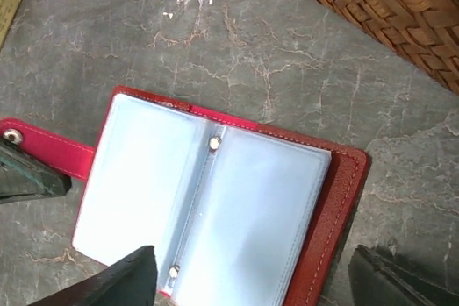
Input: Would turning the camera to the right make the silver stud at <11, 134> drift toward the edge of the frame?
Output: yes
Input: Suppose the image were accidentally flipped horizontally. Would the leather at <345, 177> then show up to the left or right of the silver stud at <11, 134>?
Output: left
